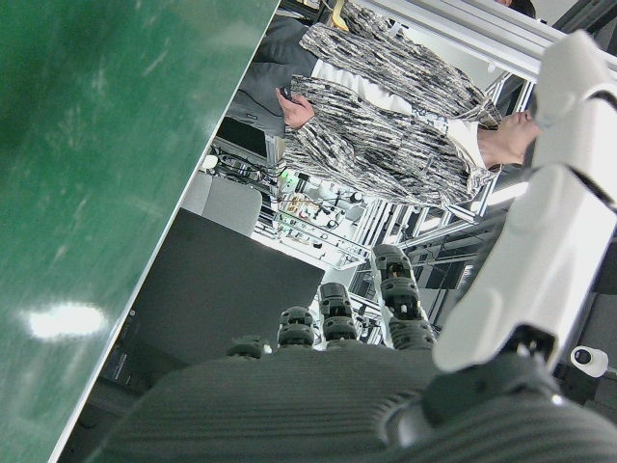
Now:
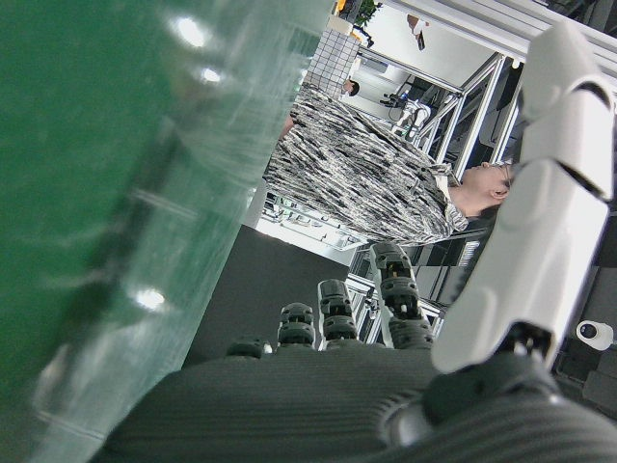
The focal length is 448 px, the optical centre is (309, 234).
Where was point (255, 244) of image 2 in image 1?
[233, 244]
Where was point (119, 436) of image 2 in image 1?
on the gripper
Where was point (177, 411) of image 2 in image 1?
on the gripper
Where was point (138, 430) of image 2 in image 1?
on the gripper
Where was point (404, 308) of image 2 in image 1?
on the gripper
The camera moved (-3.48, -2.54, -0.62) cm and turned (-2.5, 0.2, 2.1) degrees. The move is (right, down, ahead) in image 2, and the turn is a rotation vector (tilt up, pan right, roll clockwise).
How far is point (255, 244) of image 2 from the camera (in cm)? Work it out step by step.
Match in image 1: (233, 244)
Lens distortion: small
Without the rotation = (233, 244) rotated by (2.5, -0.2, -2.1) degrees = (231, 227)
Disparity in x = 231 - 255 = -24 px
Pixels from centre = 231 - 309 = -78 px
Depth = (focal length * move right - pixels from centre * move ahead) / disparity = (448 * (-3.48) - (-78) * (-0.62)) / (-24) = (-1559.04 - 48.36) / (-24) = -1607.4 / (-24) = 67.0 cm
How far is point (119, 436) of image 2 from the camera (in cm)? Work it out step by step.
Match in image 1: it moves with the camera, so can't triangulate
Depth by eye ≈ 7.7 cm
